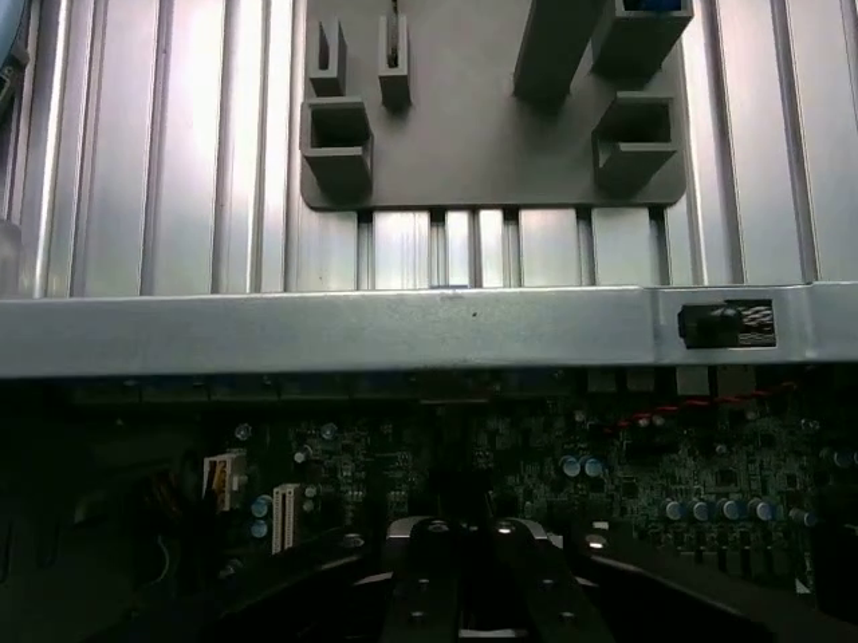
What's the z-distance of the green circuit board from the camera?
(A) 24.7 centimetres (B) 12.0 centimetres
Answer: A
